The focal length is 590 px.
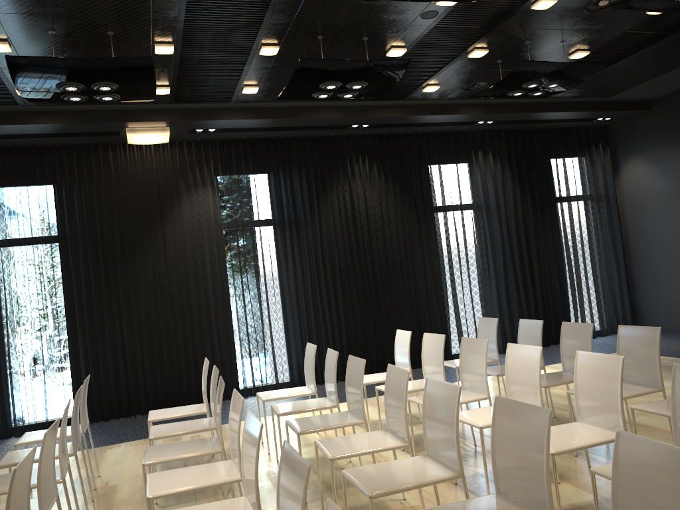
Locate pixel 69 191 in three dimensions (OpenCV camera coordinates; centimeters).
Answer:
(-334, -78, 728)

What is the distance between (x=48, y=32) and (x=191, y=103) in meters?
2.25

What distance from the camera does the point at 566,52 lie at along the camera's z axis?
6.57 meters

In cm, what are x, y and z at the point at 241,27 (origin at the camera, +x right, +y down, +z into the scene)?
(-85, -196, 508)

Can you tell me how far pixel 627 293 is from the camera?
968 cm

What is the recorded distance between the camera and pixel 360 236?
8.37 m

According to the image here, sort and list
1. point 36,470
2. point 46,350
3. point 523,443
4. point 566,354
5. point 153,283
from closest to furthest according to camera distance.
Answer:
point 523,443 < point 36,470 < point 566,354 < point 46,350 < point 153,283

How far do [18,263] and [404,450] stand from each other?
5.11 metres

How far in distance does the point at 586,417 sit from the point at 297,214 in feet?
17.6

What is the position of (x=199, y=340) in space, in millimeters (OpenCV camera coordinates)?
(-1835, 1115, 7694)

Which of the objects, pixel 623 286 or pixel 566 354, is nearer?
pixel 566 354

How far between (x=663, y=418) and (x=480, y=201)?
468 centimetres

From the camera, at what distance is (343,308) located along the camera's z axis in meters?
8.18

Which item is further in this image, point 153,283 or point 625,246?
point 625,246

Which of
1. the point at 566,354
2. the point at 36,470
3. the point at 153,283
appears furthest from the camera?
the point at 153,283

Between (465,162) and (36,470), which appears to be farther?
(465,162)

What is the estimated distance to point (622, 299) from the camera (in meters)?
9.64

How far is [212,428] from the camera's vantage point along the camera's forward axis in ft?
14.3

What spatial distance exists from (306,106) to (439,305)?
3.51 meters

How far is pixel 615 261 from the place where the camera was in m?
9.68

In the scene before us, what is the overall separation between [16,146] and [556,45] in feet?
20.8

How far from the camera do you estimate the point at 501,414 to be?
2.51 metres

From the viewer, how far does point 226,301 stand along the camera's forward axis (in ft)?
25.3
